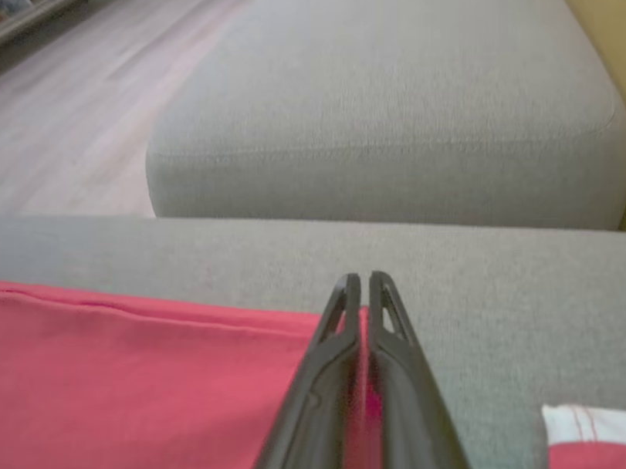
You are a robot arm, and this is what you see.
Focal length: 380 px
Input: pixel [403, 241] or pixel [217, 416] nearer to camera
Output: pixel [217, 416]
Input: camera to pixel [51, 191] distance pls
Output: 1.142 m
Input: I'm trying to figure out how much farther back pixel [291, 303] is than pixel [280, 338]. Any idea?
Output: 0.041 m
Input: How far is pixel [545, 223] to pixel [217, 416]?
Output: 0.348 m
